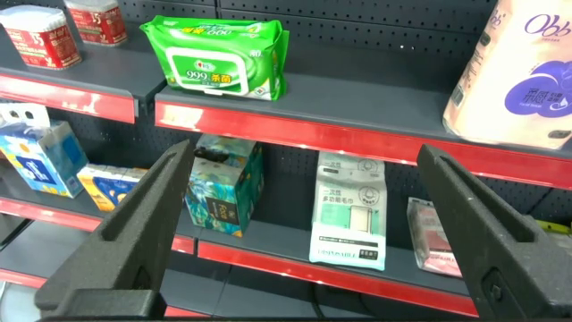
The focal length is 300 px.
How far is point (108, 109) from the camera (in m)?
0.434
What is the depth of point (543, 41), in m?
0.306
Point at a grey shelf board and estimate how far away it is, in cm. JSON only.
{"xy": [380, 90], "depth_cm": 48.5}
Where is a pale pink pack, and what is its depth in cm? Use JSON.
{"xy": [509, 106], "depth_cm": 35.5}
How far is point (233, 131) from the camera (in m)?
0.423
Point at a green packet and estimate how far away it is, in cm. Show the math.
Pixel: (221, 56)
Opposite edges: (156, 55), (285, 60)
Span in pixels = sqrt((285 - 156)**2 + (60 - 55)**2) = 129 px
Physical span ~ 17.7 cm
Depth = focal length * physical span / span in pixels = 300 * 17.7 / 129 = 41.2 cm
